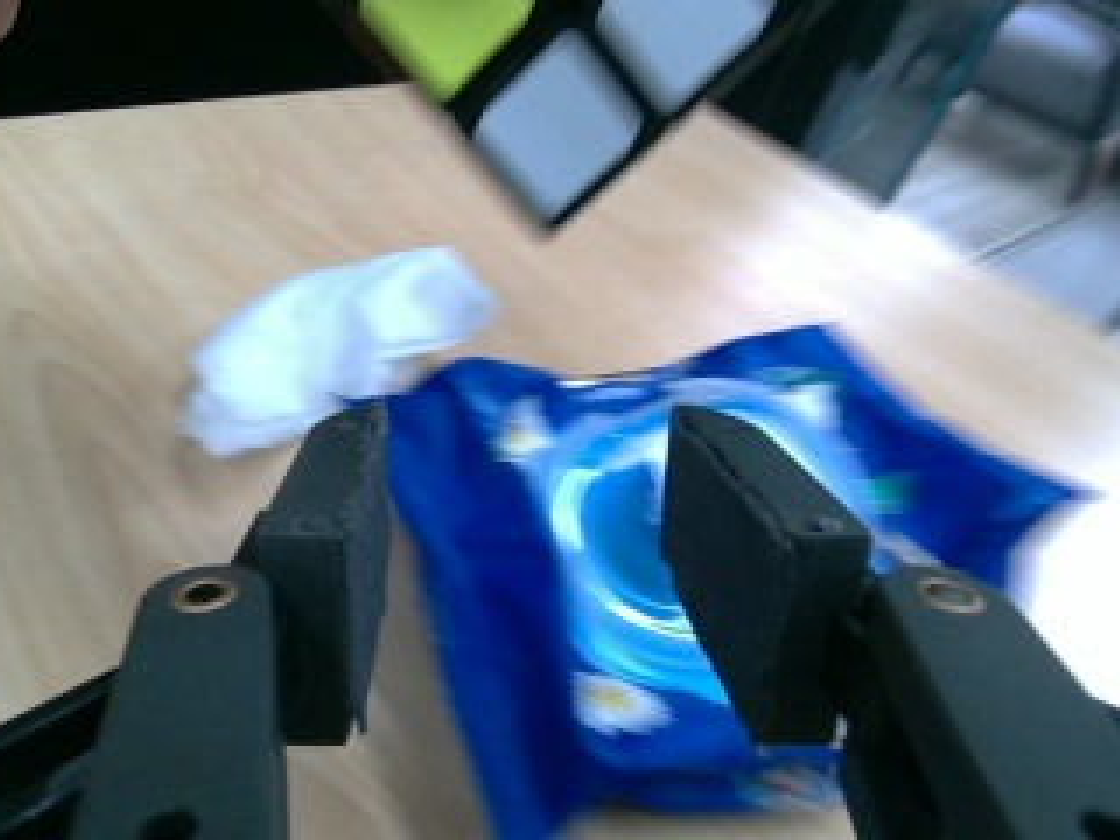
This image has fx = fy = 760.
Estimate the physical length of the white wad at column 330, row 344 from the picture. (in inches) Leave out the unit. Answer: 4.0
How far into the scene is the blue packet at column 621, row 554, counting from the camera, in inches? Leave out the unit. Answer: 7.8
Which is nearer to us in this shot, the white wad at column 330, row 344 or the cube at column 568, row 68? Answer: cube
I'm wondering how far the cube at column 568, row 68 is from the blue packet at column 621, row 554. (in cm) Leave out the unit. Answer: 12.3
